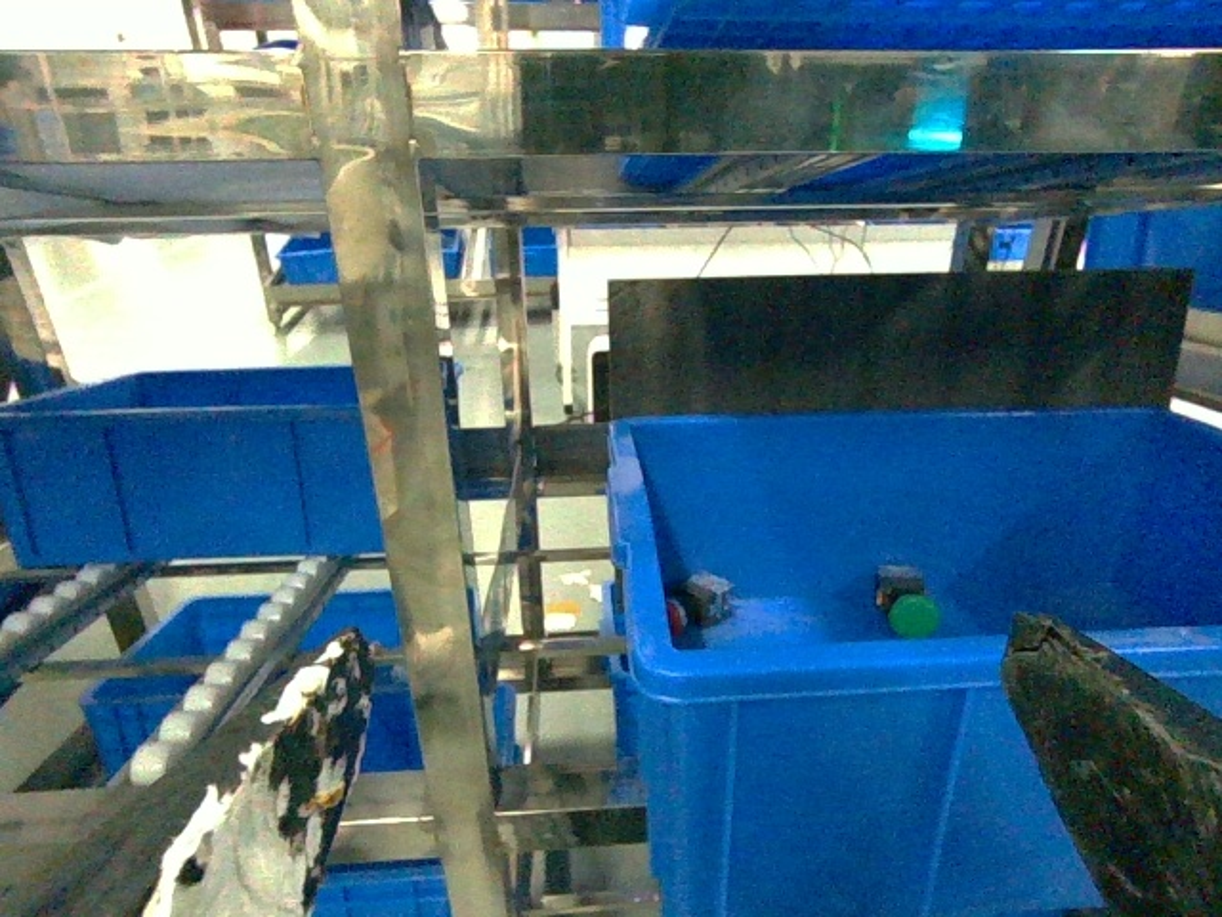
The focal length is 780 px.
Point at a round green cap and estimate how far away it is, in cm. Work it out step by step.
Position in the image: (913, 616)
Edge pixels: (888, 616), (940, 616)
Size in pixels = 940 - 888 = 52 px
Physical size ~ 3.8 cm
Distance from the camera = focal length * physical size / size in pixels = 780 * 3.8 / 52 = 57.0 cm
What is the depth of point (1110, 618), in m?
0.635
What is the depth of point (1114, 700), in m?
0.079
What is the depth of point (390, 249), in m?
0.300
